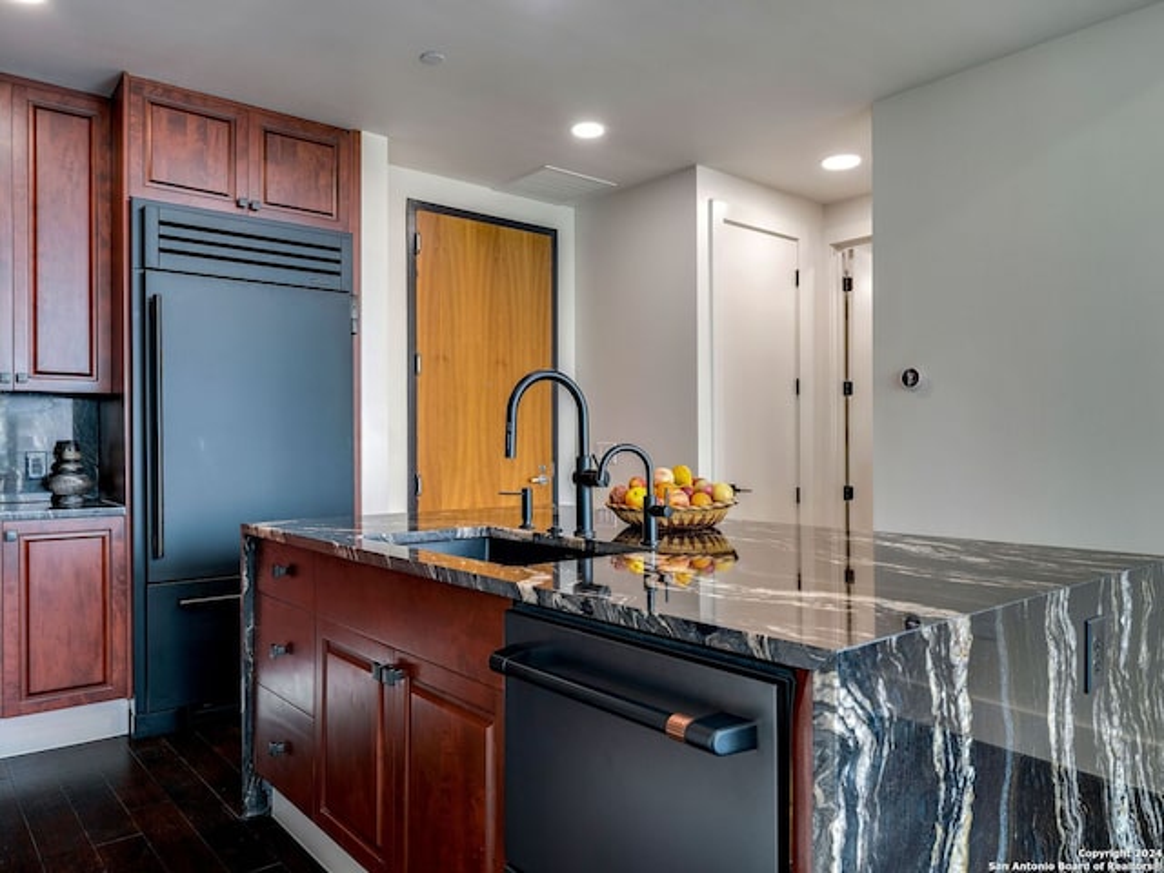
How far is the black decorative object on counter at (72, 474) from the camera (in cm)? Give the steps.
Opposite edges: (56, 441), (79, 508)
Actual span: about 28.2 cm
Span in the image = sqrt((79 - 56)^2 + (508 - 441)^2) = 71 px
Focal length: about 850 px
Depth = focal length * actual span / span in the image = 850 * 28.2 / 71 = 337.6 cm
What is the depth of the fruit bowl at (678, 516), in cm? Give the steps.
Opposite edges: (607, 506), (734, 506)
Actual span: about 32.3 cm
Span in the image = 734 - 607 = 127 px
Depth = focal length * actual span / span in the image = 850 * 32.3 / 127 = 216.2 cm
